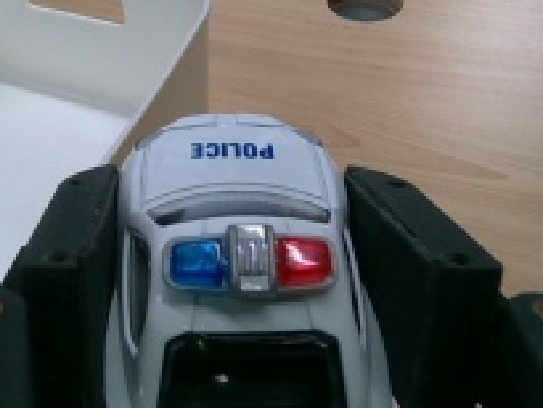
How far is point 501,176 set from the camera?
0.996 ft

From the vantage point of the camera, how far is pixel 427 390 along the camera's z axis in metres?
0.08

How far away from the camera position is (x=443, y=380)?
0.08 metres

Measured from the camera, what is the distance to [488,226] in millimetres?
285

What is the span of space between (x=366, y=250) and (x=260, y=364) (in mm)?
27

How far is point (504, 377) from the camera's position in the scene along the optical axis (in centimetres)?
7.5

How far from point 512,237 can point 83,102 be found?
0.780 feet

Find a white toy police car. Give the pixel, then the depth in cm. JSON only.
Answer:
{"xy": [237, 290], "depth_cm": 7.8}

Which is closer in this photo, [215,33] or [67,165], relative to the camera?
[67,165]

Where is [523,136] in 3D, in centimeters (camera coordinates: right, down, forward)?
(12.8, -3.6, 32.1)

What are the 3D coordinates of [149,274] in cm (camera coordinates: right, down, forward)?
(-1.8, 1.0, 8.1)

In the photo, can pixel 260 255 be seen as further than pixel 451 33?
No

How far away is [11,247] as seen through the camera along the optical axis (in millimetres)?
268

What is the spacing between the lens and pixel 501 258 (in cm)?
27.4

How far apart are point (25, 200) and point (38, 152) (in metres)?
0.03

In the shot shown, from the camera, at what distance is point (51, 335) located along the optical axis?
0.232ft

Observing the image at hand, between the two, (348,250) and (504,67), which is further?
(504,67)

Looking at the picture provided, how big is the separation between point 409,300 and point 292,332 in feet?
0.05
